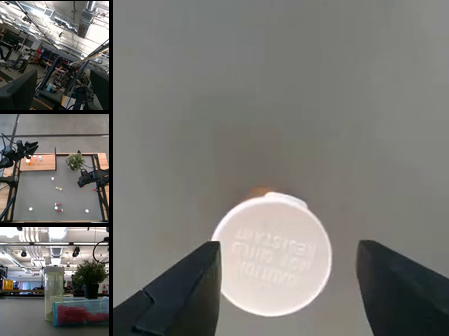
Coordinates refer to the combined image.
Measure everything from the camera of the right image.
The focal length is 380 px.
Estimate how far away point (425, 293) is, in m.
0.073
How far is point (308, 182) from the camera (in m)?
0.198
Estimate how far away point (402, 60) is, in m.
0.189
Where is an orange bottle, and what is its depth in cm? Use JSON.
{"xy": [273, 256], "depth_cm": 13.9}
